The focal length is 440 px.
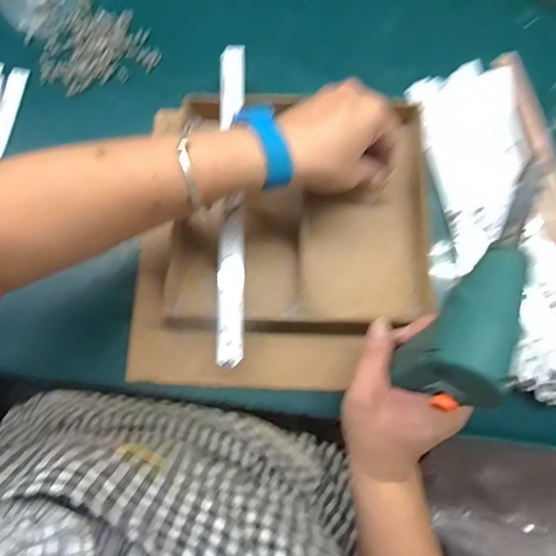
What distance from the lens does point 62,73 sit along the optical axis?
1.416ft

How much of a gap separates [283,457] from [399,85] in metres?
0.372

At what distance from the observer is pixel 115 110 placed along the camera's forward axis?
43.3 cm

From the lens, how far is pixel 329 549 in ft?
0.956

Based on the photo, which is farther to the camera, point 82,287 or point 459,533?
point 459,533

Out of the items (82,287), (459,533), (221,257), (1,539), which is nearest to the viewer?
(1,539)

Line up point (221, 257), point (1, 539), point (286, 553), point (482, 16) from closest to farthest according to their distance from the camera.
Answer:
point (1, 539) < point (286, 553) < point (221, 257) < point (482, 16)

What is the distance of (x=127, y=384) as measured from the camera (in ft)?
1.249

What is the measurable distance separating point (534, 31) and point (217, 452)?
0.519 meters

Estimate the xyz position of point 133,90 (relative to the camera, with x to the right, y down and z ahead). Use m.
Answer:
(-0.151, -0.196, 0.434)

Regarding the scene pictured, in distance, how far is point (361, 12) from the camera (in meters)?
0.443

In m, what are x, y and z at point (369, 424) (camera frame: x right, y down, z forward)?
(0.061, 0.098, 0.312)

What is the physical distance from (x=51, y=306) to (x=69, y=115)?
0.635ft

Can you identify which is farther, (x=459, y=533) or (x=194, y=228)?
(x=459, y=533)

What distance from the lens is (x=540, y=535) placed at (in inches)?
27.16

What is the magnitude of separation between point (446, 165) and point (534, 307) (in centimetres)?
14.7

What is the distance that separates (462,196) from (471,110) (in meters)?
0.092

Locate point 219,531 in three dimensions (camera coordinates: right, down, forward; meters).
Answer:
(-0.031, 0.130, 0.241)

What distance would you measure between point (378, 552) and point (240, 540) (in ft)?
0.468

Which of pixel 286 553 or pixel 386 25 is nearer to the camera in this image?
pixel 286 553

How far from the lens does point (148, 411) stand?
390 mm

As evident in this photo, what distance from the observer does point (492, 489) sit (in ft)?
2.305

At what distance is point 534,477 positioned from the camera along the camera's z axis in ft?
2.132
